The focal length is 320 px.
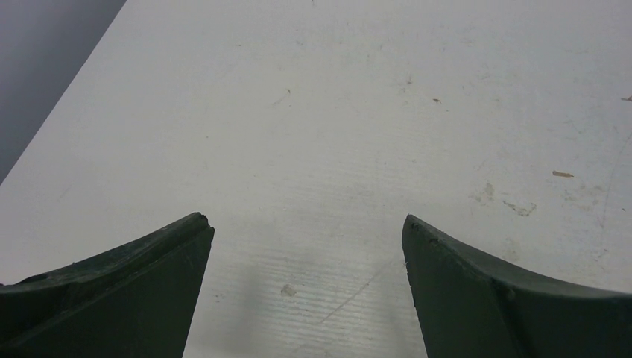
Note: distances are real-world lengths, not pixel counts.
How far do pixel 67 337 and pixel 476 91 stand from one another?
0.903 ft

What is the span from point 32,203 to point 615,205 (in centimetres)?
39.1

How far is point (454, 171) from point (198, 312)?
0.610ft

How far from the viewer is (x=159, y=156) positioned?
0.239m

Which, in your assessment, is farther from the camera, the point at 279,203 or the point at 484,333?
the point at 279,203

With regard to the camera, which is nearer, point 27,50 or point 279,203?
point 279,203

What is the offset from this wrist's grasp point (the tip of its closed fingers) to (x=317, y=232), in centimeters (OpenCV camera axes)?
(0.7, 1.4, 5.5)

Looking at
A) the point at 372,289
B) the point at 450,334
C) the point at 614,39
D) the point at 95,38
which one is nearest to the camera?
the point at 450,334

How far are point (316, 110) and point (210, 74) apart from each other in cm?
10.1

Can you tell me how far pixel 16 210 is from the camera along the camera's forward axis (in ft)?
0.737

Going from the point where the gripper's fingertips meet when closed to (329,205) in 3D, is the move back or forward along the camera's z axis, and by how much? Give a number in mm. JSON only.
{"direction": "forward", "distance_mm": 63}

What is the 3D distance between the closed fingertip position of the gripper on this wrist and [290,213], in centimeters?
6.3

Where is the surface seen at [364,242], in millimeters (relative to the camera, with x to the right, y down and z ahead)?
(31, 36, 200)

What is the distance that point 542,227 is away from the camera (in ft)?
0.646

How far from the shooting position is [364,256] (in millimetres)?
196

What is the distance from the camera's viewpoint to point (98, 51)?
0.972 feet

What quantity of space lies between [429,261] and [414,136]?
0.142 m

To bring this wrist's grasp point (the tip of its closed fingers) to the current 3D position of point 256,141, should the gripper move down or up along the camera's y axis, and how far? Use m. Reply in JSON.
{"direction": "up", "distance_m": 0.048}

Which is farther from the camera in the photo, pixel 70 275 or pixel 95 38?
pixel 95 38

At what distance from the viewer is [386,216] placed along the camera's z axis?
20.7cm

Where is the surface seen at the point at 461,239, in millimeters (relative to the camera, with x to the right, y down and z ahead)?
(90, 34, 197)

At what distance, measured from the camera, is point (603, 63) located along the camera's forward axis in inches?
9.98

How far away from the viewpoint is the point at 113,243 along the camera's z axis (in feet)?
0.686

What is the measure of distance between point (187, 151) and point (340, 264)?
14.0 centimetres

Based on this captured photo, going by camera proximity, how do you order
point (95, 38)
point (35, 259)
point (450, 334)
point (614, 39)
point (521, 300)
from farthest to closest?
point (95, 38)
point (614, 39)
point (35, 259)
point (450, 334)
point (521, 300)

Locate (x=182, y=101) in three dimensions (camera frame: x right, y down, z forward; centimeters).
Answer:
(-10.7, -6.6, 26.2)

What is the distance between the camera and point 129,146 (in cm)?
24.4
